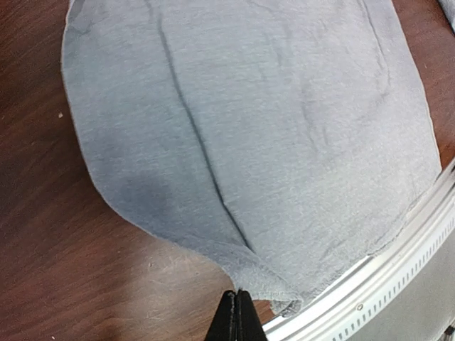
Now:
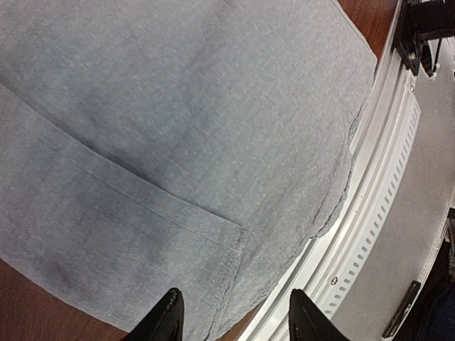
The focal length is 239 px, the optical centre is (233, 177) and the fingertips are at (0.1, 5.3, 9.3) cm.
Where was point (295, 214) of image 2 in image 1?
[368, 232]
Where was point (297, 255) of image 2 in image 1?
[356, 263]
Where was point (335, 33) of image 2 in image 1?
[423, 142]
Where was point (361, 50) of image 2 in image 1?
[434, 159]
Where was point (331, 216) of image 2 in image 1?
[385, 246]
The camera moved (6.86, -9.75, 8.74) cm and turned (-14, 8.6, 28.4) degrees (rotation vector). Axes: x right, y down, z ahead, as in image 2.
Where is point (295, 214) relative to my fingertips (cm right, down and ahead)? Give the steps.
Match in image 1: (368, 232)
Lens distortion: large, but it mostly cancels out here
Corrected for the turn = (368, 232) rotated by (14, -8.6, -28.4) degrees = (321, 116)
Shift in y = 116 - 214 = -98 px
Pixels from centre = 116 - 177 = -61 px
Depth = (focal length * move down - pixels from centre * move ahead) / shift = (239 * (-9.75) - (-61) * 8.74) / (-98) = (-2330.25 - (-533.14)) / (-98) = -1797.11 / (-98) = 18.3 cm
Right of the camera = (x - centre x) * depth / focal length = (295 - 233) * 18.3 / 239 = 4.7 cm
Down from the camera = (y - centre y) * depth / focal length = (214 - 177) * 18.3 / 239 = 2.8 cm
From the fingertips = (right, down, depth) - fingertips = (4.7, 2.8, 18.3) - (0.1, 5.3, 9.3) = (4.6, -2.5, 9.0) cm
Would closing now pinch that exact spot? no
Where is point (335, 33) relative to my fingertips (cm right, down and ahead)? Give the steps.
Match in image 1: (423, 142)
Lens distortion: too large to triangulate
Depth by eye: about 18.0 cm
Right of the camera: about 9.4 cm
Down from the camera: about -13.3 cm
From the fingertips = (right, down, depth) - fingertips = (9.4, -13.3, 18.0) - (0.1, 5.3, 9.3) = (9.3, -18.6, 8.7) cm
Would closing now pinch that exact spot? no
